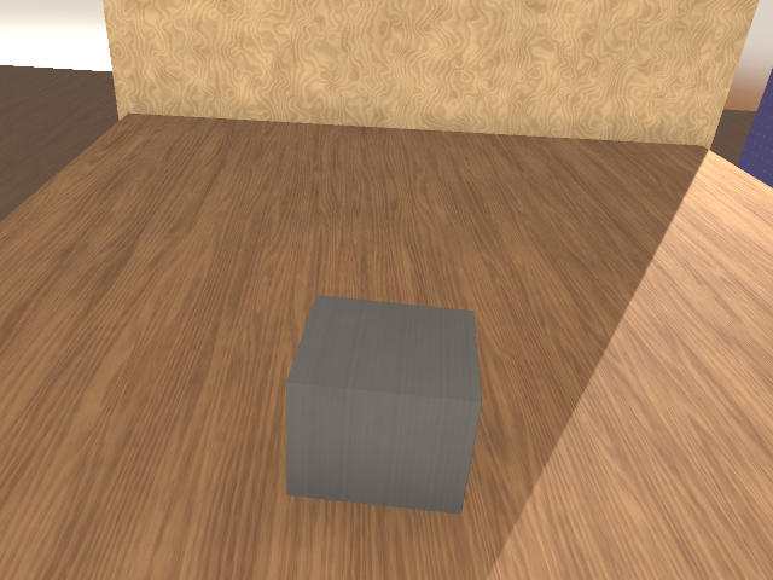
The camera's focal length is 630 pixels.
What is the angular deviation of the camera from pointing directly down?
roughly 60 deg
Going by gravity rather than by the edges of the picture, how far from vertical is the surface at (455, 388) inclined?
roughly 90 deg
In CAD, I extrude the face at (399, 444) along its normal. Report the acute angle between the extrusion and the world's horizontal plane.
roughly 0 deg
